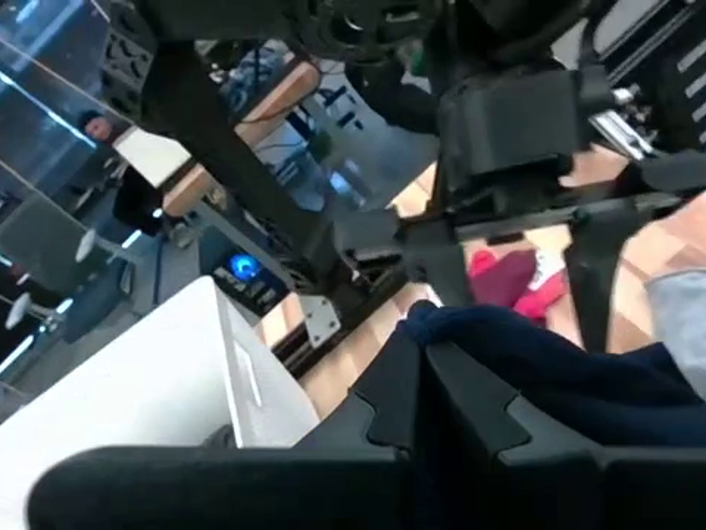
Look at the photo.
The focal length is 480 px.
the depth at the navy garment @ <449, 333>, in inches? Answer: 4.0 in
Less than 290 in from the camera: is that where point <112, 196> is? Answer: yes
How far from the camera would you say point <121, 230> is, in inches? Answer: 150.0 in
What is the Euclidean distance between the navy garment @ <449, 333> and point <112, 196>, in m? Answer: 4.253 m
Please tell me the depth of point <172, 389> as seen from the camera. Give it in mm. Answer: 570 mm
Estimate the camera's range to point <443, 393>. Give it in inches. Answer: 3.0 in
